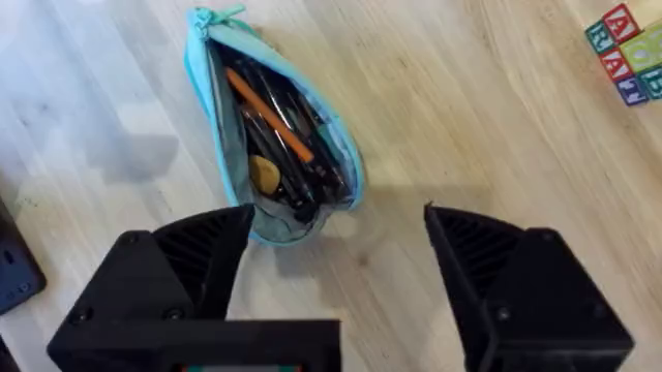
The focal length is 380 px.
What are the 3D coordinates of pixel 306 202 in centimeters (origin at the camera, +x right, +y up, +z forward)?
(-2.7, -2.0, 35.7)

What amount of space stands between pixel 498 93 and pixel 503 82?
1.3 cm

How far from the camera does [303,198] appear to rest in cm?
35.7

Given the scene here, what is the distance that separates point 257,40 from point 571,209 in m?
0.34

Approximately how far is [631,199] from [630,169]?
30mm

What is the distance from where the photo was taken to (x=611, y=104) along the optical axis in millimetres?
381

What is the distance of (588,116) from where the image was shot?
0.38 m

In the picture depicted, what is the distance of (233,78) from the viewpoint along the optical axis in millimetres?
332

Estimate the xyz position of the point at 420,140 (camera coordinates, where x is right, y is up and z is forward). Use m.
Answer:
(0.086, 0.041, 0.385)

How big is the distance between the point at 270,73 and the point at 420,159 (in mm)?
169

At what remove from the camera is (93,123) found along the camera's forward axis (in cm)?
39.6

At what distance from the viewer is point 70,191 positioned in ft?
1.30

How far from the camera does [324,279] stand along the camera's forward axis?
386 mm

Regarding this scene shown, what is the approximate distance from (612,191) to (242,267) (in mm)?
382

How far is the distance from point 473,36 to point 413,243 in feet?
0.72

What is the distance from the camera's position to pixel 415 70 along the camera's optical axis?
0.39 meters

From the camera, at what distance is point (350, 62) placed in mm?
388

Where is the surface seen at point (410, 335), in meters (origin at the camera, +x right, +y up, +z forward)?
(0.075, -0.157, 0.382)
